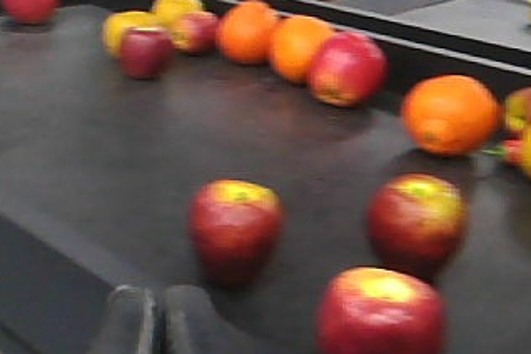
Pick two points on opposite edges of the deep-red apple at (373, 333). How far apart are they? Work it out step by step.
True size: about 7.5 cm
Endpoints: (318, 333), (443, 333)
Size in pixels = 443 - 318 = 125 px
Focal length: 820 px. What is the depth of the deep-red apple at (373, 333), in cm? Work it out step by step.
Distance from the camera = focal length * true size / size in pixels = 820 * 7.5 / 125 = 49.2 cm
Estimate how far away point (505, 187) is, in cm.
86.0
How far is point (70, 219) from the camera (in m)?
0.75
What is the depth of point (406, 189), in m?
0.65
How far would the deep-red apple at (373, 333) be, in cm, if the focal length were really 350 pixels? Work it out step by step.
Distance from the camera = focal length * true size / size in pixels = 350 * 7.5 / 125 = 21.0 cm
